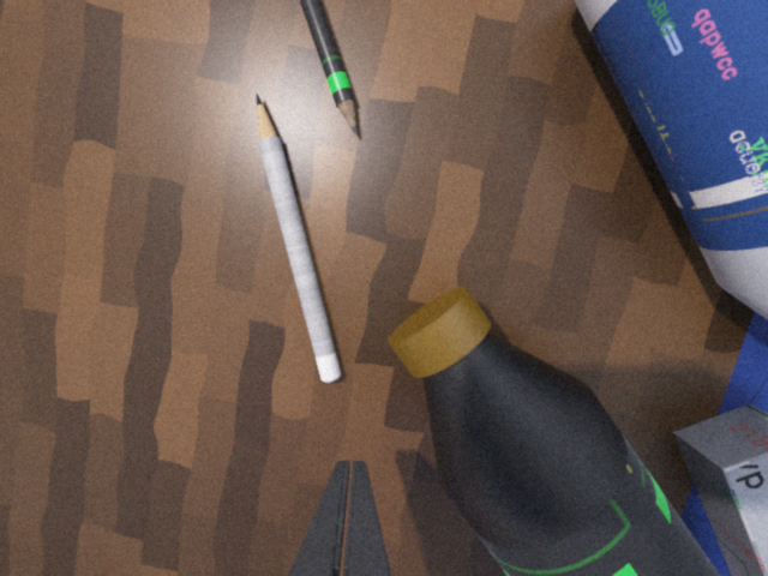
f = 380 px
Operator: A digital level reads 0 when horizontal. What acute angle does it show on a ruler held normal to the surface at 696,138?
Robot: About 20 degrees.
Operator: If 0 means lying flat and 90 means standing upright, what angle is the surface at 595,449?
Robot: About 38 degrees.
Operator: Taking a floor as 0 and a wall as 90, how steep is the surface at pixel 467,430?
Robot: About 35 degrees.
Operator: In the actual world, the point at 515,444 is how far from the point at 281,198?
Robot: About 11 centimeters.
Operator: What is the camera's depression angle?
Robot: About 81 degrees.
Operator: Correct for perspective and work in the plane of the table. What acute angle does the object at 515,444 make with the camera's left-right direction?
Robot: About 54 degrees.
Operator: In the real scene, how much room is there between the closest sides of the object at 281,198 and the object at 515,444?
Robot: About 3 centimeters.
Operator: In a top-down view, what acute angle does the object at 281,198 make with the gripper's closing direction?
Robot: About 76 degrees.
